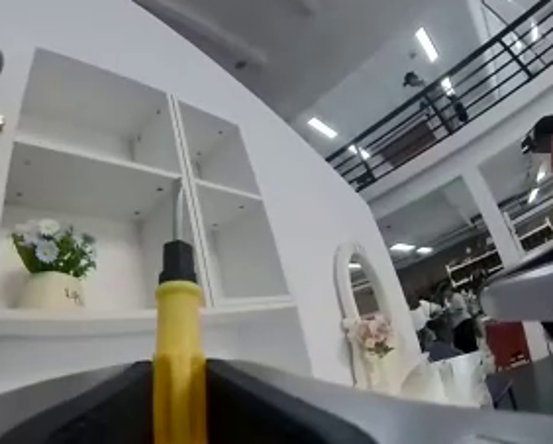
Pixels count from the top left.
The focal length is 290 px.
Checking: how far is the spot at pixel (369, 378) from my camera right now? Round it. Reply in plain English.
It's 1.4 metres away.
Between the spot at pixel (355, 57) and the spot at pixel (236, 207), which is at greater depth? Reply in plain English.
The spot at pixel (355, 57), I'd say.
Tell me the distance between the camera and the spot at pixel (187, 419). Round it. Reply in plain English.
It's about 0.1 metres away.
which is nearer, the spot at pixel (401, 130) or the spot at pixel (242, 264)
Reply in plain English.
That would be the spot at pixel (242, 264).
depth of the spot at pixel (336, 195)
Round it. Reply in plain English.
It's 2.2 metres away.
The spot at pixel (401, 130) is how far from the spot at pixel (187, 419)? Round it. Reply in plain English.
It's about 5.3 metres.
